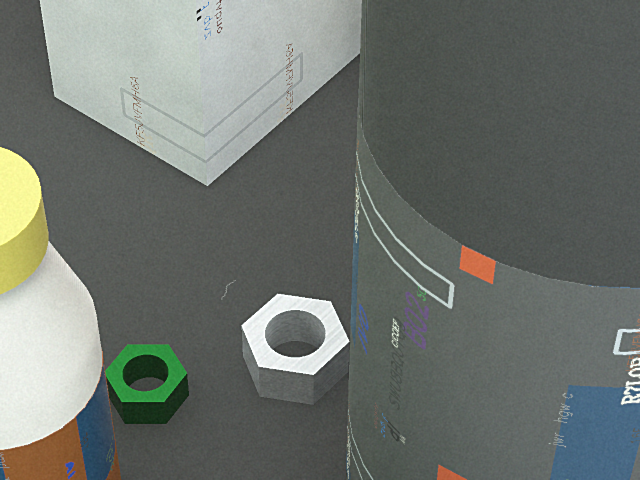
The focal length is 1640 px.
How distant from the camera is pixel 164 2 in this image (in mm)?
453

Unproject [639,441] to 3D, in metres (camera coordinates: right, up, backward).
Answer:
(0.059, -0.037, -0.302)

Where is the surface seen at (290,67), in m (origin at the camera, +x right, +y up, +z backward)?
(-0.009, 0.053, -0.504)

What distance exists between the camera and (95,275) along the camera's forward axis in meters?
0.474

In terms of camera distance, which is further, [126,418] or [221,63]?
[221,63]

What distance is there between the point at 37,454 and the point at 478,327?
0.109 meters

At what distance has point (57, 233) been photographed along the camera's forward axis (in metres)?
0.485

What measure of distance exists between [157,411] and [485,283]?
17.6 cm

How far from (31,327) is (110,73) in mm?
181

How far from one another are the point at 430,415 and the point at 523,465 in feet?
0.065

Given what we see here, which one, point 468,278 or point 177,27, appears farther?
point 177,27

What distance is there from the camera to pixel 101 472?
14.53 inches

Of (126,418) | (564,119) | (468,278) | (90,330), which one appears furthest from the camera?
(126,418)

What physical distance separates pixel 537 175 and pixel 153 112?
253 millimetres

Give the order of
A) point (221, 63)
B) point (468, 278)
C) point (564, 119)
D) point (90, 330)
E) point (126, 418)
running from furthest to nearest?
point (221, 63)
point (126, 418)
point (90, 330)
point (468, 278)
point (564, 119)

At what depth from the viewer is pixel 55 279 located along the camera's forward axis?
0.331 metres

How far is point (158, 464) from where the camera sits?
43.1cm

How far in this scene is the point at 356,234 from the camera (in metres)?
0.317

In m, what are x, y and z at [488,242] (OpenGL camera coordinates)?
(0.028, 0.000, -0.271)

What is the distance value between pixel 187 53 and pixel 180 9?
0.050 feet

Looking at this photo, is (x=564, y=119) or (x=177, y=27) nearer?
(x=564, y=119)

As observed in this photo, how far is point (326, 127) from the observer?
516 millimetres

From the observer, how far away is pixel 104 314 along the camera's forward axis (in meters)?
0.464
